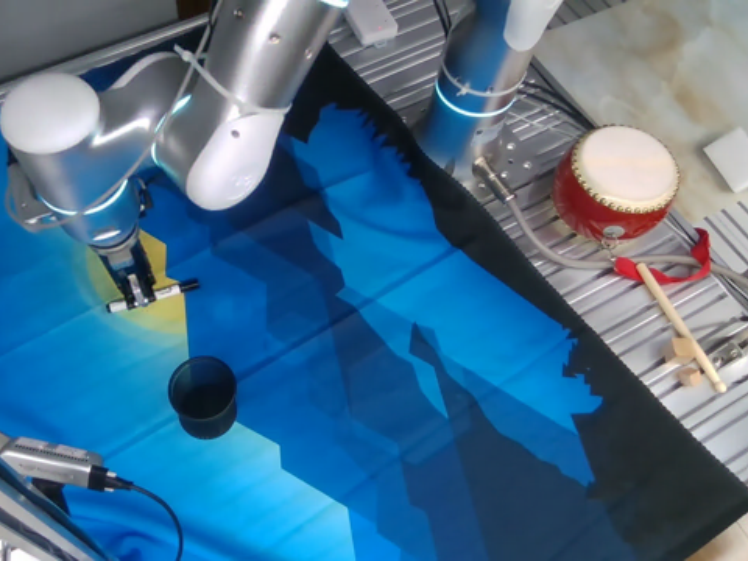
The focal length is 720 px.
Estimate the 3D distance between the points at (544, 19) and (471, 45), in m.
0.099
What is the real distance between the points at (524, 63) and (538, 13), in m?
0.109
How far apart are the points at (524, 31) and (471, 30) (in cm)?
7.6
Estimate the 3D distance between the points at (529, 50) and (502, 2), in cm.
11.4
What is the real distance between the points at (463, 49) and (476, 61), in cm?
2.5
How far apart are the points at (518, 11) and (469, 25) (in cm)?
9.6
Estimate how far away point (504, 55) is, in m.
0.975
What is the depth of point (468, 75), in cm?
102.5
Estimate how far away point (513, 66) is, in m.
0.998
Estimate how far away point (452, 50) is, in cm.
102.8
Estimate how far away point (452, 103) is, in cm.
108.6
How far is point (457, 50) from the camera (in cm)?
101.7
